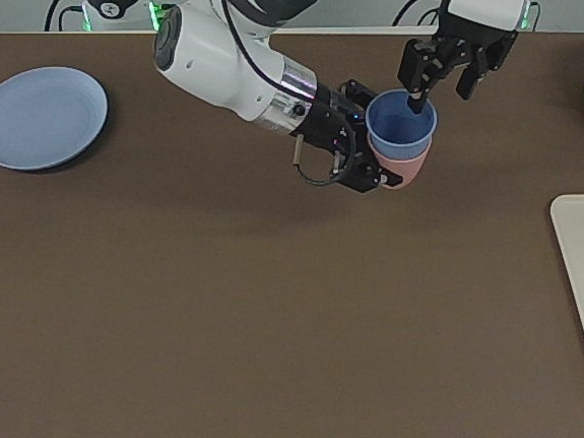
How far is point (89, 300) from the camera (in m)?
0.915
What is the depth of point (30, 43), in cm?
121.2
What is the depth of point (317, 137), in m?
0.747
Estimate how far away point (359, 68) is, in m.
1.201
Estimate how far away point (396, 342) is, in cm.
88.5
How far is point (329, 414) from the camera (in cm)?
83.0
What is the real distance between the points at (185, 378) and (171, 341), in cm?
5.5
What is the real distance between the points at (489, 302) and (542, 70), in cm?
50.2
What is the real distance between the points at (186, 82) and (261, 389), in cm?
43.9
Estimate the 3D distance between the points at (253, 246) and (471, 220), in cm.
35.4
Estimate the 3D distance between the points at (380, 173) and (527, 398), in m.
0.377
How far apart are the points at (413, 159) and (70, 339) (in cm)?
54.4
